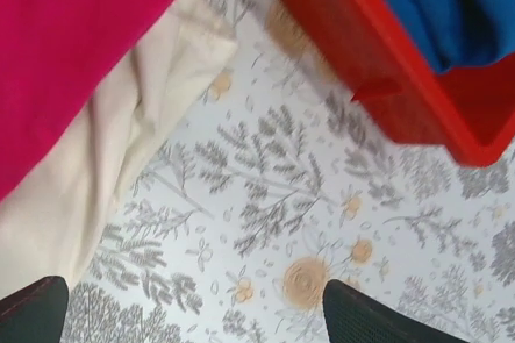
How far across, left or right, is the cream shirt near <112, 172> from the jaws (centimeters)?
Answer:
Left 4.4 cm
How far ahead of the fingertips, along the gripper's axis, is the cream shirt near <112, 172> (centimeters)?
Answer:
Roughly 10.0 cm
